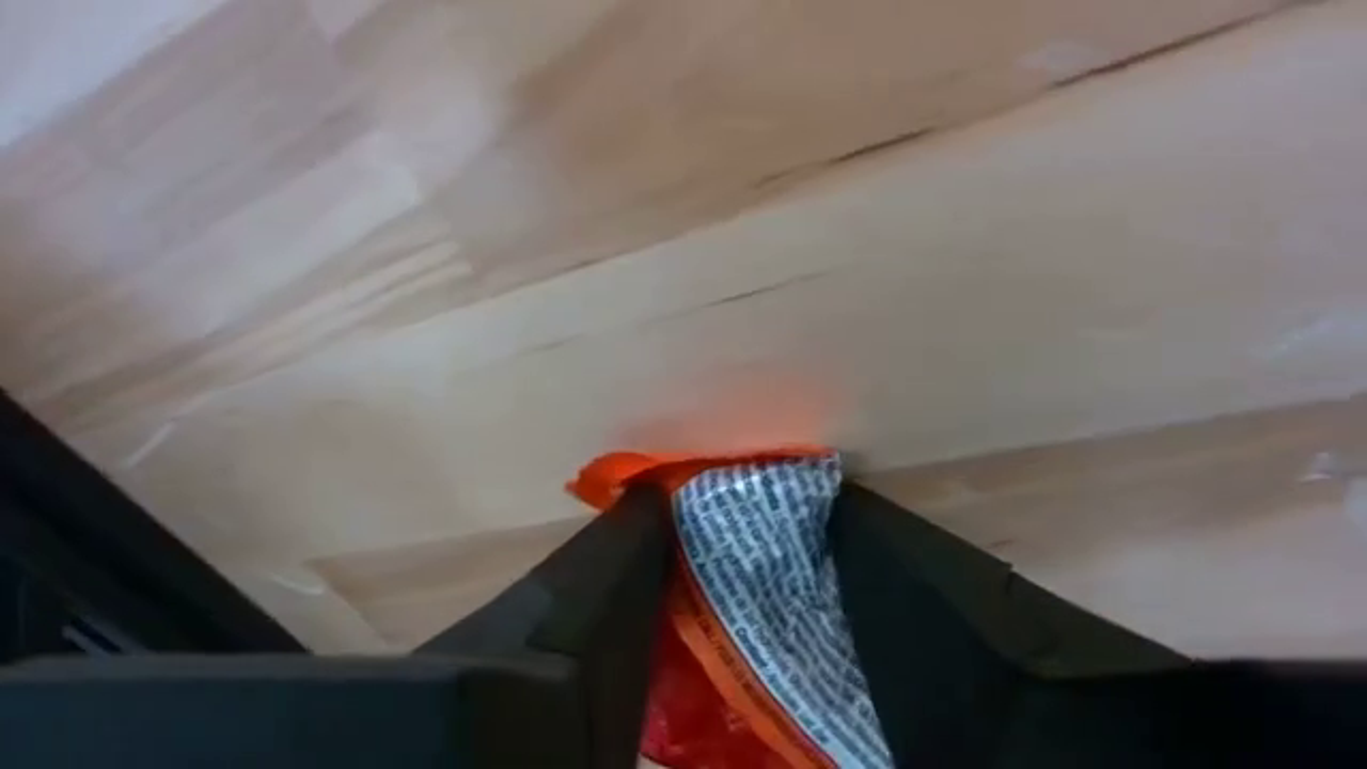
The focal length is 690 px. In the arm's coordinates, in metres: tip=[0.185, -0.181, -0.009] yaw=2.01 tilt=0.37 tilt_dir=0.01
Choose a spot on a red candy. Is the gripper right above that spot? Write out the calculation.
Red candy: pixel (746, 620)
Spot straight below the gripper: (753, 512)
Error right in the picture: about 0.001 m
Error up in the picture: about -0.004 m
Picture right, in the arm's axes = (cos(yaw), sin(yaw)) = (cos(2.01), sin(2.01)) = (-0.425, 0.905)
Picture up, in the arm's axes = (-sin(yaw), cos(yaw)) = (-0.905, -0.425)
Move = error right * picture right + error up * picture up = 0.001 * (-0.425, 0.905) + (-0.004) * (-0.905, -0.425) = (0.003, 0.003) m
Target = tip + move = (0.185, -0.181) + (0.003, 0.003) = (0.188, -0.178) m
Distance to move = sqrt(0.003^2 + 0.003^2) = 0.004 m
Lined up (within 0.02 m)? 0.004 < 0.02, so yes
